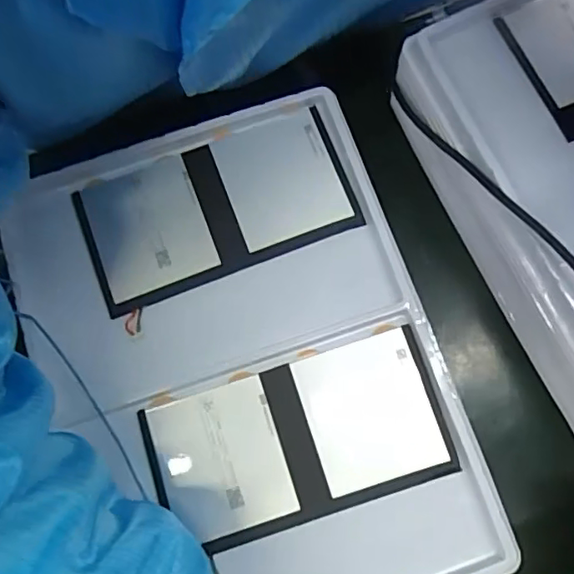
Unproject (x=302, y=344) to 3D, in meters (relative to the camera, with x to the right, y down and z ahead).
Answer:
(0.010, 0.036, 0.359)

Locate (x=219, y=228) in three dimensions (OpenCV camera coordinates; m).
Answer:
(-0.045, -0.039, 0.375)

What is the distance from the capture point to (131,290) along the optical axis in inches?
14.42

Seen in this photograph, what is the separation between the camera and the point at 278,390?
0.35 m

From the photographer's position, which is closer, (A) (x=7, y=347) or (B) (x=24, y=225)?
(A) (x=7, y=347)

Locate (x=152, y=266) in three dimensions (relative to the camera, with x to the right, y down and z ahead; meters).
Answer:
(-0.087, -0.013, 0.370)

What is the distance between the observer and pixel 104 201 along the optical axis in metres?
0.38

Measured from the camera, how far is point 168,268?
370mm

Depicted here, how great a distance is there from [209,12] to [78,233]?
18.0 centimetres

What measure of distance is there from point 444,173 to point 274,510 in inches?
9.33

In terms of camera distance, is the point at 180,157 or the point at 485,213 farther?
the point at 180,157

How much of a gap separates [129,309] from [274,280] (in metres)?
0.10

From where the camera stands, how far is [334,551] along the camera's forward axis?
13.27 inches

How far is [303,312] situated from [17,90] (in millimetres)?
202

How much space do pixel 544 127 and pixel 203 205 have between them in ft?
0.71

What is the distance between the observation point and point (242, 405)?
34.7 cm

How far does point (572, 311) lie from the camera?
312 millimetres

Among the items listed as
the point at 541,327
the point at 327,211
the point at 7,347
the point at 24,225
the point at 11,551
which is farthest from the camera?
the point at 327,211

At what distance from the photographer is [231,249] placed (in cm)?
37.2

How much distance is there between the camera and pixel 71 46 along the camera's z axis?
268 millimetres

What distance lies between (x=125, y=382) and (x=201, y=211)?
0.12 metres

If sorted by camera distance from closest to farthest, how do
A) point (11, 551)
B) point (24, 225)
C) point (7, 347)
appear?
point (11, 551)
point (7, 347)
point (24, 225)
